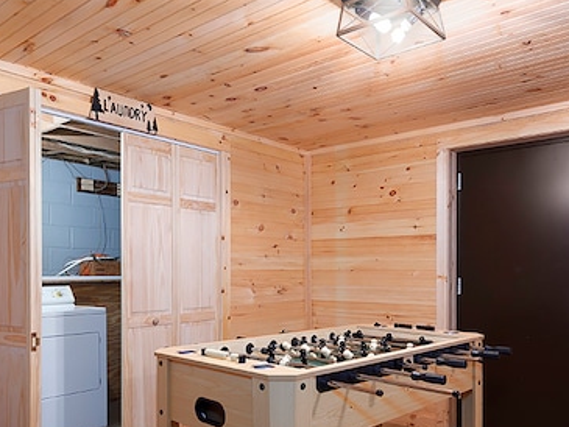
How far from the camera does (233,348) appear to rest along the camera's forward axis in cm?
226

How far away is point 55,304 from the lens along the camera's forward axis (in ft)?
12.6

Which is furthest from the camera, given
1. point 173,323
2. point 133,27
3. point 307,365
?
point 173,323

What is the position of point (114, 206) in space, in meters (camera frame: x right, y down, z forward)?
(-1.70, -0.05, 5.31)

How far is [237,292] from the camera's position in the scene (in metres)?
3.92

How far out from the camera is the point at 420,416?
377 cm

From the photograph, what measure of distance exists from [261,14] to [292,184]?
2316 millimetres

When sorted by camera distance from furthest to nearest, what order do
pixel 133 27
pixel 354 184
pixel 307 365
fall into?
pixel 354 184
pixel 133 27
pixel 307 365

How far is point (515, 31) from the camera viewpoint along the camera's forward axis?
94.8 inches

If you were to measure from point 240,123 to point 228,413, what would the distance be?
255 centimetres

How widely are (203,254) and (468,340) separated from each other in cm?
193

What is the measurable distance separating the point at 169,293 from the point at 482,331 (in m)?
2.25

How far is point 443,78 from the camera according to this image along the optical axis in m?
2.99

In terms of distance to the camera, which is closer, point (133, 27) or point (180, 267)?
point (133, 27)

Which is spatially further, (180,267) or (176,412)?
(180,267)

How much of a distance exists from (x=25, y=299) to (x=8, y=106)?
36.1 inches

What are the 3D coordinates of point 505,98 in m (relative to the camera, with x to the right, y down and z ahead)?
(1.39, -0.71, 3.32)

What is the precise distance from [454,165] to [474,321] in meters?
1.17

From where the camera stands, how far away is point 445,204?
3.83 metres

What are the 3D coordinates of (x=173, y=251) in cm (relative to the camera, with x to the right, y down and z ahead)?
(-75, 27, 353)

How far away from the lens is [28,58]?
2.78m

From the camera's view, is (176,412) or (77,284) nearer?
(176,412)

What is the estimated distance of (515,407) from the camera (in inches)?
137
